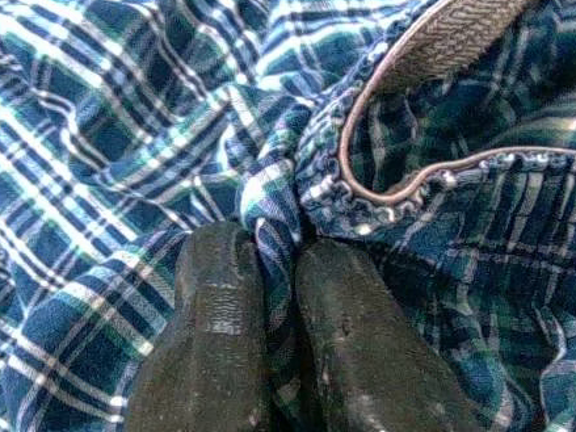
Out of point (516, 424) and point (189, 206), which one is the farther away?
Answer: point (189, 206)
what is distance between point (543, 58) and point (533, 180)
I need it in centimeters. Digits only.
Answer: 3.2
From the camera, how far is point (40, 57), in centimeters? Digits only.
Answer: 11.5
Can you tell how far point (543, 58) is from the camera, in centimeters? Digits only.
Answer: 11.3
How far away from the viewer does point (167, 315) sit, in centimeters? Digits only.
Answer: 9.8
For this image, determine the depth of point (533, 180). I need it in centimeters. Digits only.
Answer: 9.6
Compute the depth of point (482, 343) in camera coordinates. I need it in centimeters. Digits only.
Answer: 9.8
